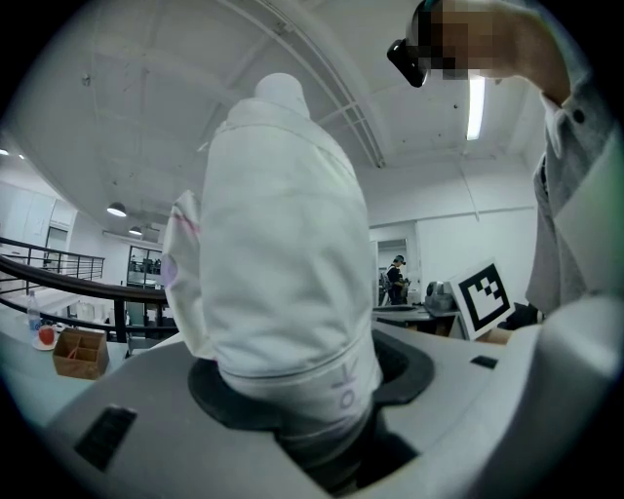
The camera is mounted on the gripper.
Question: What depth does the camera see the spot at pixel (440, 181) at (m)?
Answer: 2.0 m

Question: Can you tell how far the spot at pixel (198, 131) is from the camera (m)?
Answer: 1.9 m

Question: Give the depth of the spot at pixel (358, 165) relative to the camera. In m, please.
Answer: 3.0 m

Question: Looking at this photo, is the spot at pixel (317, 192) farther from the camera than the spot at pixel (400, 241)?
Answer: No

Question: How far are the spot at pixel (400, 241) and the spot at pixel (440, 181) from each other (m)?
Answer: 2.4 m

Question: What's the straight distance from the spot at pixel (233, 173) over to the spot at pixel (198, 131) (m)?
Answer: 3.6 m

